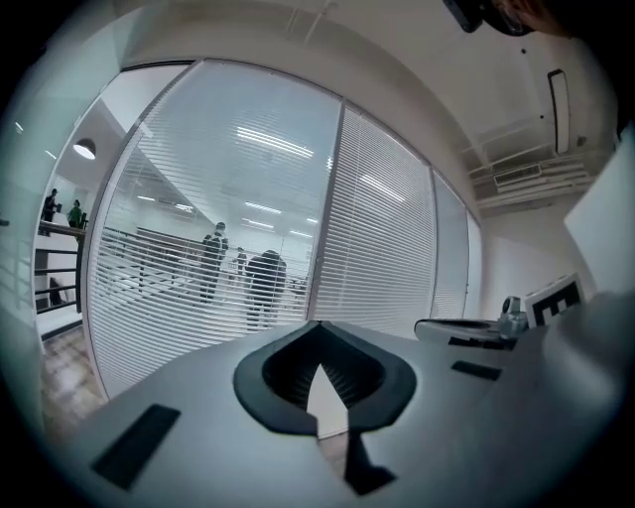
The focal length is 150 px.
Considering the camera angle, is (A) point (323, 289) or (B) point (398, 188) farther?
(B) point (398, 188)

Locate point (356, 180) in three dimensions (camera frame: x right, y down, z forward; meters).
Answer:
(0.211, -0.404, 0.772)

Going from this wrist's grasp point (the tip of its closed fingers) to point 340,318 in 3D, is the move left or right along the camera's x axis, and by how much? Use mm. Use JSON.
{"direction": "right", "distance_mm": 99}

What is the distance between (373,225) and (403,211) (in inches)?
12.73

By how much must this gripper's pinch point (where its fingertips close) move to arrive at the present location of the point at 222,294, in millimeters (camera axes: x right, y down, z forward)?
(-369, 103, 387)

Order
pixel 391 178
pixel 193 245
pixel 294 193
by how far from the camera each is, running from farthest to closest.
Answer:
pixel 391 178, pixel 294 193, pixel 193 245

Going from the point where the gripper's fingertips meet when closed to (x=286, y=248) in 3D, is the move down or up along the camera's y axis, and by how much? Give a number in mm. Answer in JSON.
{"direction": "up", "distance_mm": 70}

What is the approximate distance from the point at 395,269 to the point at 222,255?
904mm

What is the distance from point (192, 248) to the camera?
1.510 ft

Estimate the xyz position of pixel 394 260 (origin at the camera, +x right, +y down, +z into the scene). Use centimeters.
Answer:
(46.1, 4.8, 85.5)

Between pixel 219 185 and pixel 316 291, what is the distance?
1.949ft

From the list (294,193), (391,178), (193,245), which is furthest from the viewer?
(391,178)

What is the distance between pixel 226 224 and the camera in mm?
516

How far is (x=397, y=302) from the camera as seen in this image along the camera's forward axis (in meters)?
0.86

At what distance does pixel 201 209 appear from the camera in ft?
1.56

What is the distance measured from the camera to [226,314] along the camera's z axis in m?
0.49

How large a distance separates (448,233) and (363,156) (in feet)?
3.65

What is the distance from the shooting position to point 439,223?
109.3cm

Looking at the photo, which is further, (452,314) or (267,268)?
(452,314)

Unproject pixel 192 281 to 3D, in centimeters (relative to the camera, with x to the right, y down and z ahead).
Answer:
(-46.4, 10.6, 45.3)

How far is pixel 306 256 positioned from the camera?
0.64 m

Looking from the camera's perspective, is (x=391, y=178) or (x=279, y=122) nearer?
(x=279, y=122)

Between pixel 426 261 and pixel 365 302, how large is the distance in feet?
2.20

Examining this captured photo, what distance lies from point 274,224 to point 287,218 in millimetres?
61

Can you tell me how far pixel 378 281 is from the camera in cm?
79.3

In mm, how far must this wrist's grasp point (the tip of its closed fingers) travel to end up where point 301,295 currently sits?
532

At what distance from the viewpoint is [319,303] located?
0.65m
